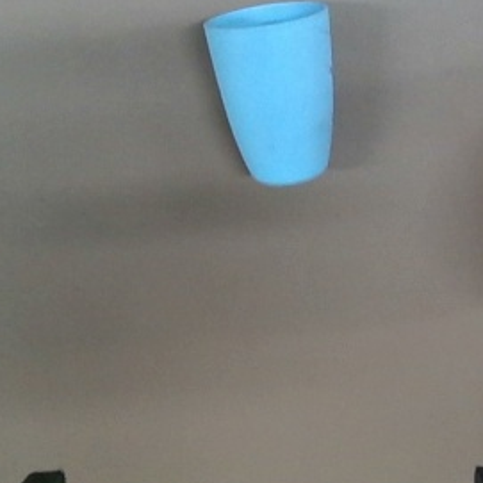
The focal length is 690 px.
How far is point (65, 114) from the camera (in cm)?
48.4
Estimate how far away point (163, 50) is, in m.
0.47
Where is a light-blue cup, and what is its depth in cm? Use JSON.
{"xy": [271, 56], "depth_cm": 40.6}
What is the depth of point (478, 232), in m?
0.52
